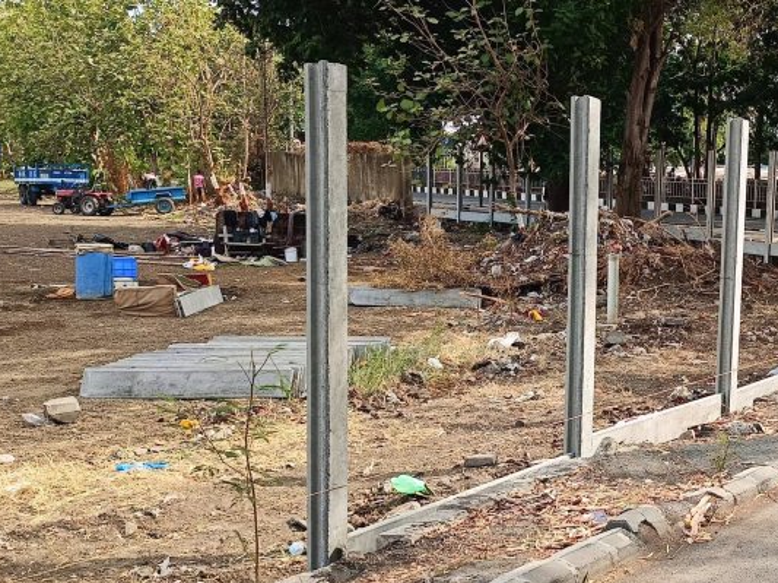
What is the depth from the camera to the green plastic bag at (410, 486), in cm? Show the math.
Edge pixels: (389, 484), (428, 486)
Actual span across the view ≈ 20.6 cm
Apparent span = √((428 − 389)² + (486 − 484)²) = 39 px
Focal length ≈ 1080 px
Depth = focal length × actual span ÷ apparent span = 1080 × 20.6 ÷ 39 = 570.5 cm
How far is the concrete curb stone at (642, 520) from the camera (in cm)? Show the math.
Edge pixels: (606, 525), (673, 530)
Actual span across the view ≈ 31.4 cm
Apparent span = √((673 − 606)² + (530 − 525)²) = 67 px
Depth = focal length × actual span ÷ apparent span = 1080 × 31.4 ÷ 67 = 506.1 cm
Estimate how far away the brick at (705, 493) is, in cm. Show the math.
Edge pixels: (681, 498), (735, 499)
Actual span across the view ≈ 27.7 cm
Apparent span = √((735 − 681)² + (499 − 498)²) = 54 px
Depth = focal length × actual span ÷ apparent span = 1080 × 27.7 ÷ 54 = 554.0 cm
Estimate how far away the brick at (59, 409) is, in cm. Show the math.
Edge pixels: (43, 409), (81, 409)
Actual span across the view ≈ 27.4 cm
Apparent span = 81 − 43 = 38 px
Depth = focal length × actual span ÷ apparent span = 1080 × 27.4 ÷ 38 = 778.7 cm
